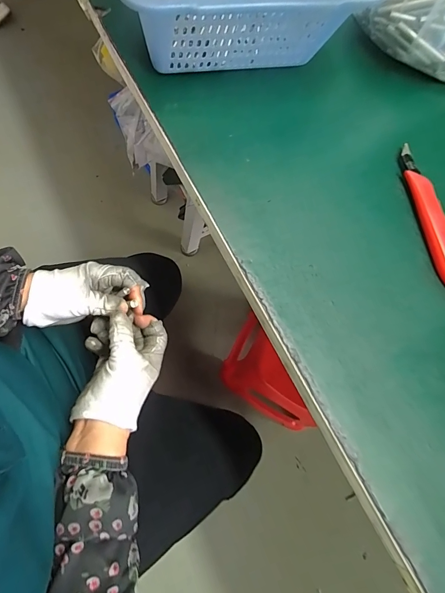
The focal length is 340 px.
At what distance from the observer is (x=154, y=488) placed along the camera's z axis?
0.43 meters

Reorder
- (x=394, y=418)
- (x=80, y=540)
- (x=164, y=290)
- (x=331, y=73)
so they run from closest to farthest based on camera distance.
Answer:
(x=80, y=540), (x=394, y=418), (x=331, y=73), (x=164, y=290)

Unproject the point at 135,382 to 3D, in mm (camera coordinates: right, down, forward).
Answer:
(-83, 74, 311)

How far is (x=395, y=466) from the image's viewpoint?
28.1cm

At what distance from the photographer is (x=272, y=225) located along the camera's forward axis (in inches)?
11.99

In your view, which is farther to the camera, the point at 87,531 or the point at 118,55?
the point at 118,55

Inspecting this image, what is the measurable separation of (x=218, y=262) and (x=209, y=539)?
983 millimetres

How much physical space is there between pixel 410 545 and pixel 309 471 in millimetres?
958

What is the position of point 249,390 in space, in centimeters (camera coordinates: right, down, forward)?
(5.5, 22.4, 92.1)

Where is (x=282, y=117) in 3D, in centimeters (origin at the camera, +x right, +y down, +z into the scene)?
(5.9, -18.8, 33.9)

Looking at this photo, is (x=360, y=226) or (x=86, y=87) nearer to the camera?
(x=360, y=226)

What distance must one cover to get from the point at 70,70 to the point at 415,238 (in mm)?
1696

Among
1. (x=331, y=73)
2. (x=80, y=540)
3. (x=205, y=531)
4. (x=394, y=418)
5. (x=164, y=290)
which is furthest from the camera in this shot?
(x=205, y=531)

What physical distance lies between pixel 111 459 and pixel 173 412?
23.2 cm

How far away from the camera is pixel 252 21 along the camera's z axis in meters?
0.27

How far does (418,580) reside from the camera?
0.875 feet

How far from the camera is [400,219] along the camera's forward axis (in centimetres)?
33.6

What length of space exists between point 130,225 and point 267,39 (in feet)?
3.03

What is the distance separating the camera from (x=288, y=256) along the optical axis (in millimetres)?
301

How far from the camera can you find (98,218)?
1.14 metres

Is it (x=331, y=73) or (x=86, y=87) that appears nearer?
(x=331, y=73)

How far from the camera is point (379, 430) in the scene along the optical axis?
11.17 inches

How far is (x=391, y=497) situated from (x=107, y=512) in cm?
20.0
